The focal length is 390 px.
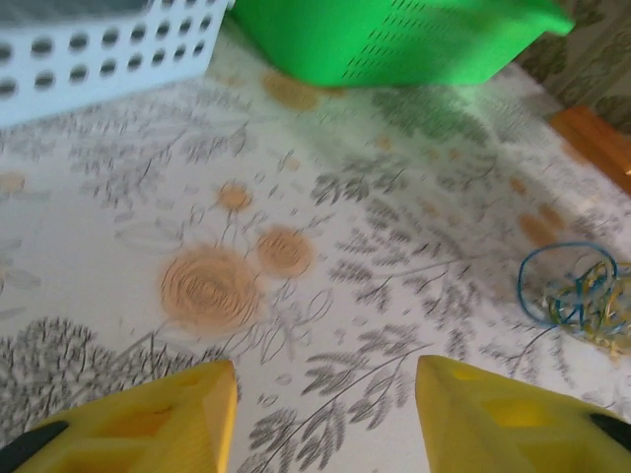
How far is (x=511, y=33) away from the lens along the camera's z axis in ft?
1.148

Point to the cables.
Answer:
(582, 300)

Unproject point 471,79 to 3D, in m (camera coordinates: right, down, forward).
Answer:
(0.167, -0.173, 0.417)

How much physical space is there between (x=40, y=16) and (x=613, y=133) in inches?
24.60

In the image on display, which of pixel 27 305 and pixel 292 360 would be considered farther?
pixel 292 360

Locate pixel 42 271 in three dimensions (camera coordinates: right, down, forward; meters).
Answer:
(-0.099, 0.012, 0.136)

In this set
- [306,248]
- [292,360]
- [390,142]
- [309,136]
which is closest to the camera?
[292,360]

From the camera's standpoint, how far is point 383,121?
0.999 ft

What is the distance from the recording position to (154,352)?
135 millimetres

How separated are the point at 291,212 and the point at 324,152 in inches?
2.50

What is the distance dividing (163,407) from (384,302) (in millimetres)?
137

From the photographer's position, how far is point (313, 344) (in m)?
0.163

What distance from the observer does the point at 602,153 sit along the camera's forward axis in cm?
44.6

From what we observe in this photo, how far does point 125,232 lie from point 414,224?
0.537ft

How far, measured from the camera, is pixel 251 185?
20.3 centimetres

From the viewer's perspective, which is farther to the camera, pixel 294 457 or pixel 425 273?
pixel 425 273

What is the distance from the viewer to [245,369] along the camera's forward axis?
0.475 ft

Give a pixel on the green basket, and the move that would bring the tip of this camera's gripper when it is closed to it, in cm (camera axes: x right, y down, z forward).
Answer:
[394, 40], offset (5.2, -17.4, 17.7)

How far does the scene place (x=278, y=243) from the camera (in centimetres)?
18.7
